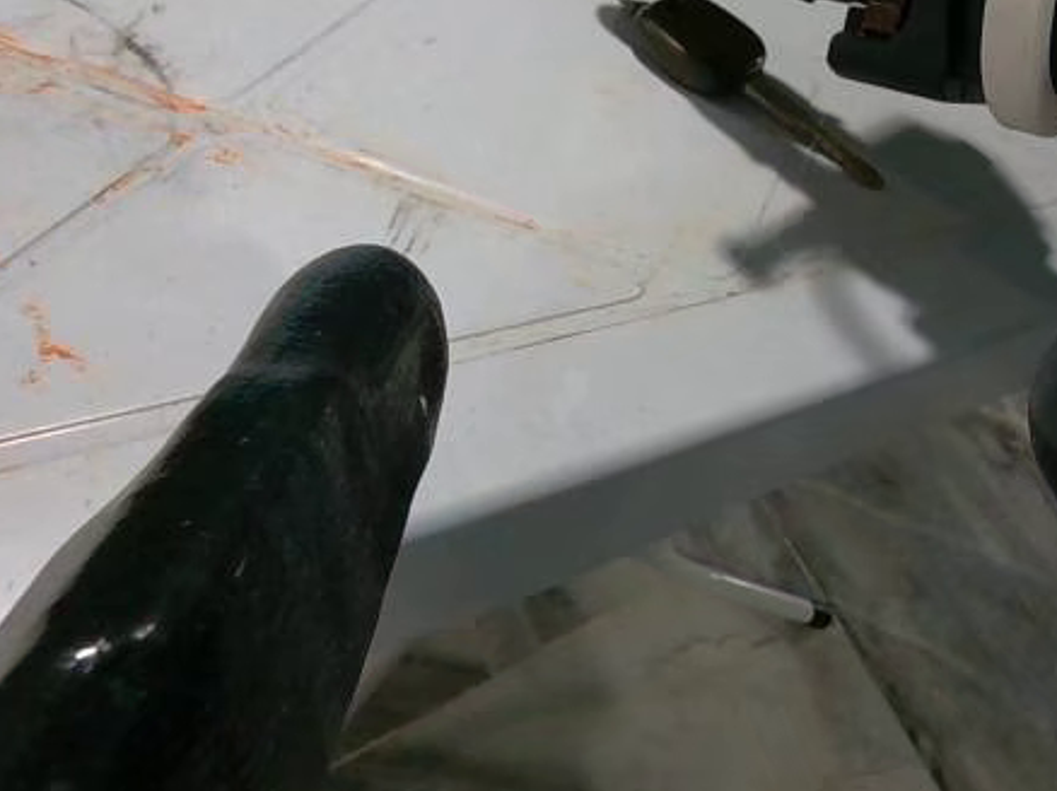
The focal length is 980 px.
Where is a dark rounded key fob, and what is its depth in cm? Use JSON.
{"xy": [693, 39], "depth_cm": 25.0}
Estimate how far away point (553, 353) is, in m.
0.178
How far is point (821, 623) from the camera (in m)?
0.940
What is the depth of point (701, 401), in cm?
18.1
